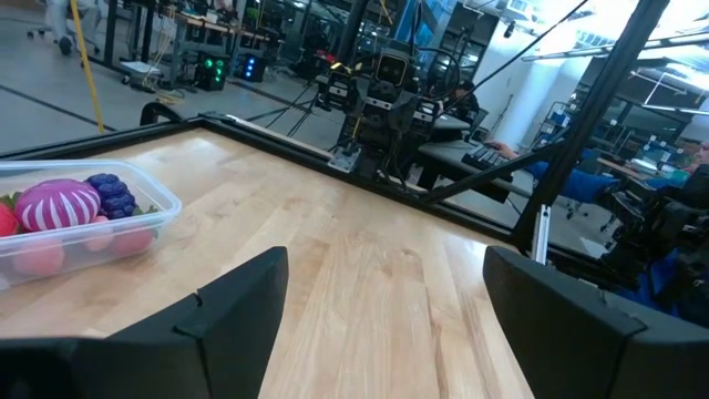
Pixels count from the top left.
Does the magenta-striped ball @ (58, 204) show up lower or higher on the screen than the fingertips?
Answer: higher
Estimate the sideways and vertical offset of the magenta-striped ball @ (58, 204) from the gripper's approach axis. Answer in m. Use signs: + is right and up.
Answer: -0.252, -0.043
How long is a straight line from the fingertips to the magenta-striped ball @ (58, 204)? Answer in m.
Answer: 0.307
